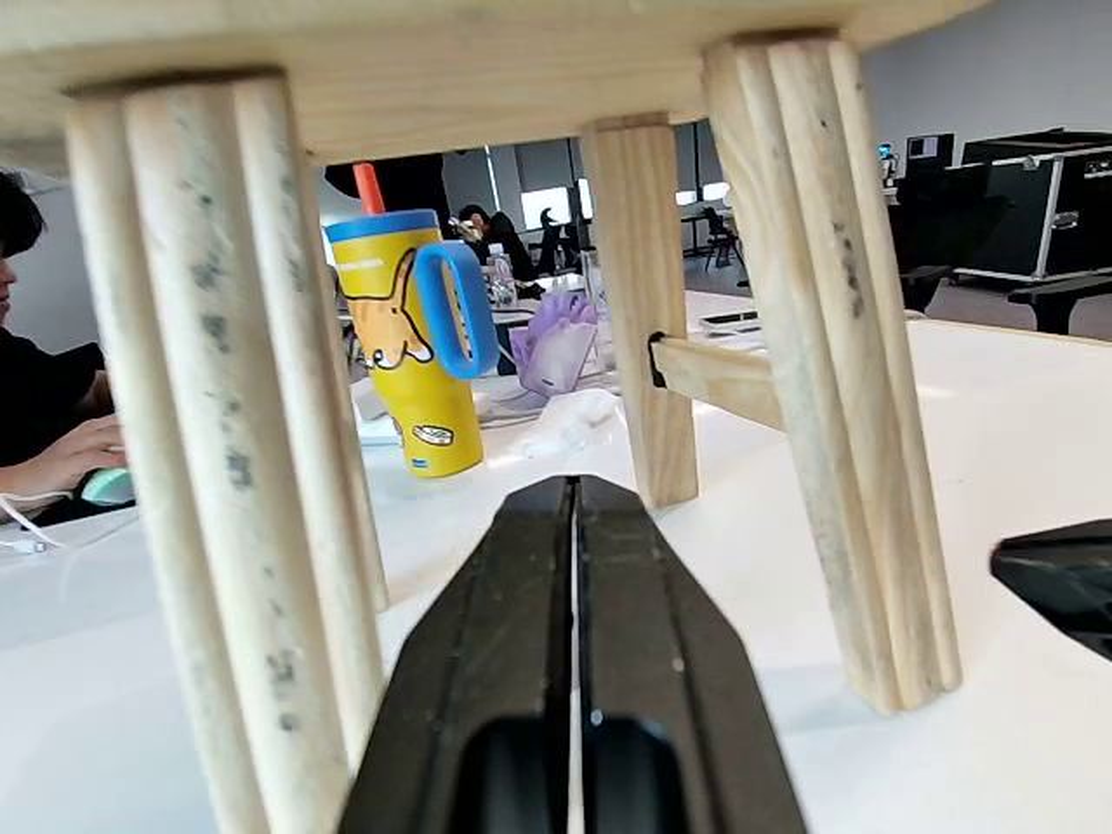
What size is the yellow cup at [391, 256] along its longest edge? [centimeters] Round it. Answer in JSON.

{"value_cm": 21}

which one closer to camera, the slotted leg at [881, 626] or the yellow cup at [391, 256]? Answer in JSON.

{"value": "slotted leg"}

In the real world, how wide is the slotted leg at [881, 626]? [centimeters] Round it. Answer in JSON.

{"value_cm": 4}

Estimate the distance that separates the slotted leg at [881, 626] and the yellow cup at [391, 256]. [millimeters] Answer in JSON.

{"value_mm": 375}

